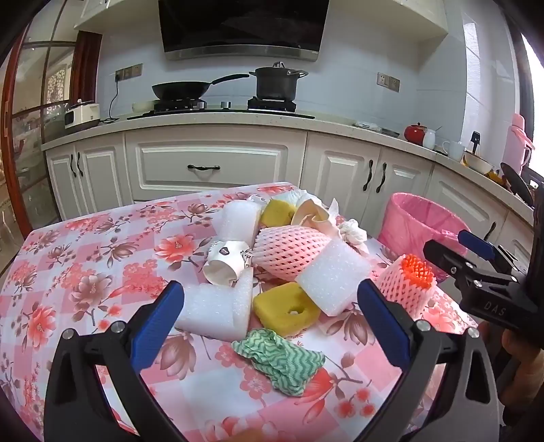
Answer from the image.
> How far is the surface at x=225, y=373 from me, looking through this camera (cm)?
16.4
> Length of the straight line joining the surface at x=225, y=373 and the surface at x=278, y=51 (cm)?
133.7
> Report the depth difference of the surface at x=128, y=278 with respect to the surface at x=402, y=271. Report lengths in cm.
3.3
